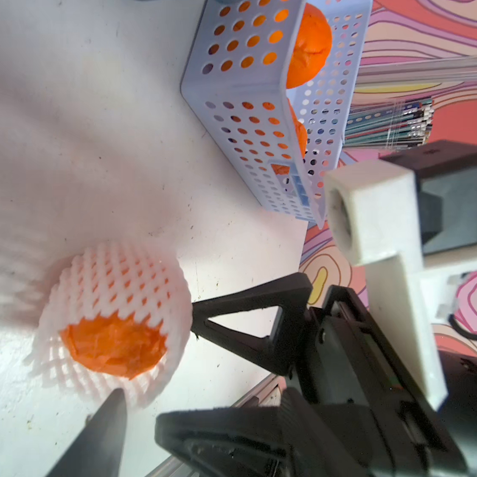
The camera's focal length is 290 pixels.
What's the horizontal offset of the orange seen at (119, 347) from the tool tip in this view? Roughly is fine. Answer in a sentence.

The off-center distance of the orange seen at (119, 347) from the gripper centerline is 4 cm left.

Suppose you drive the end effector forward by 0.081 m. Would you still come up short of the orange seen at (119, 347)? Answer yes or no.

No.

